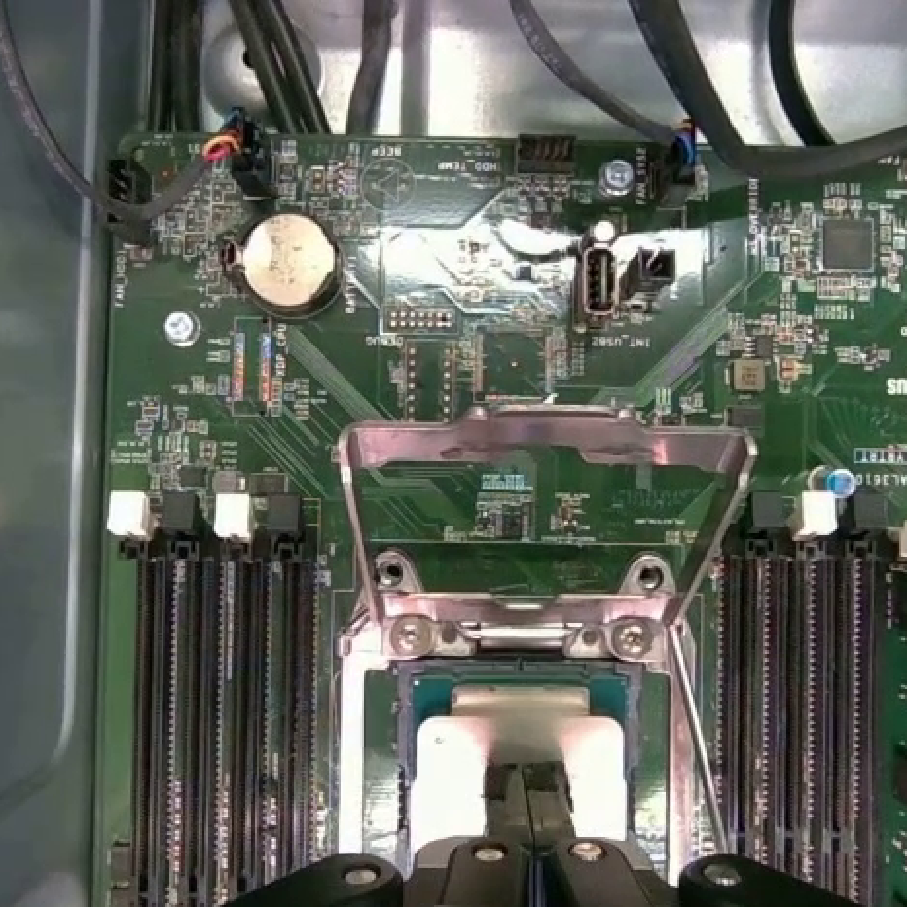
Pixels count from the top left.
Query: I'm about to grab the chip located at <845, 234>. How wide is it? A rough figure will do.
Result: 1 centimetre.
